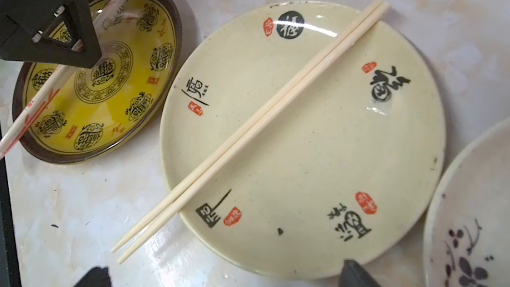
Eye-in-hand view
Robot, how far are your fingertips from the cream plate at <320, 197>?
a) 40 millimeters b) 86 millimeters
b)
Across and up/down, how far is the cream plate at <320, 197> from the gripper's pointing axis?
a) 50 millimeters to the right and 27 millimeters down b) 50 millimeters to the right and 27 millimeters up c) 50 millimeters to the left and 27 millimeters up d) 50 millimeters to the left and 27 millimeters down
a)
